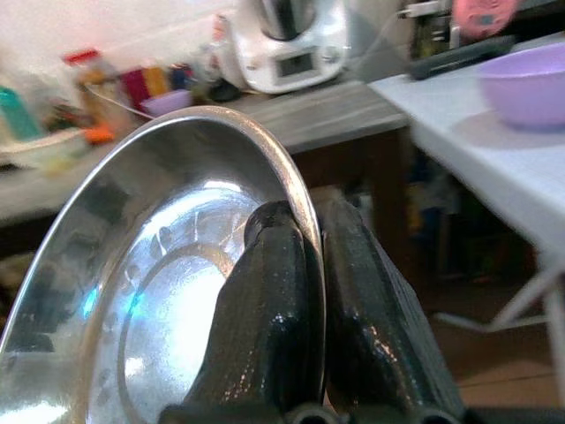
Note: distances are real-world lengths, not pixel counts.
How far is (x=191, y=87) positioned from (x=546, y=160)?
38.34 inches

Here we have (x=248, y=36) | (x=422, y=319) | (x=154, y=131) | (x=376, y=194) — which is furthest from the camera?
(x=248, y=36)

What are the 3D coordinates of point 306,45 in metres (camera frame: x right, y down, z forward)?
(0.060, -0.394, 0.862)

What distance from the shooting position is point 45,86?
1134mm

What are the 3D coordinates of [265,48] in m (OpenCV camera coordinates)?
(-0.041, -0.397, 0.884)

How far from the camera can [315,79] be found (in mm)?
842

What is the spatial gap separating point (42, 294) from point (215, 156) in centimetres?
10.9

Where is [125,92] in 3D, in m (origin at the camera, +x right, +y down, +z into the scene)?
(-0.465, -0.347, 1.063)

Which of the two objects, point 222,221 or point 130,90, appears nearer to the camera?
point 222,221

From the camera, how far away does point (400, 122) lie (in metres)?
0.519

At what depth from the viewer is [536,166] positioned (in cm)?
30.1

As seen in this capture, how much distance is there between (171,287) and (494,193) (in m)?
0.285

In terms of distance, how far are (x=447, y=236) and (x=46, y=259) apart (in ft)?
3.288

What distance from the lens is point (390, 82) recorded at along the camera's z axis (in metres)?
0.760

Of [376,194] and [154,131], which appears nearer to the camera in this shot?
[154,131]

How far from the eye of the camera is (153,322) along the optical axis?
0.159 m

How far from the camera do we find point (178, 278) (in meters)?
0.159

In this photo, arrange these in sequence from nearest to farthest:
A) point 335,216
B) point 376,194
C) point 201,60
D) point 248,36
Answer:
point 335,216 < point 376,194 < point 248,36 < point 201,60

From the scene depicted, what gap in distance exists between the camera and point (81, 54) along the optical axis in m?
1.035

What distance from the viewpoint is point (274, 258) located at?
69 millimetres

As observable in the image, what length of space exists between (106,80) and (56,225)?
3.470ft

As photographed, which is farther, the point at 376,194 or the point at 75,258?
the point at 376,194

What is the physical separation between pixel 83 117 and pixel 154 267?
1114mm
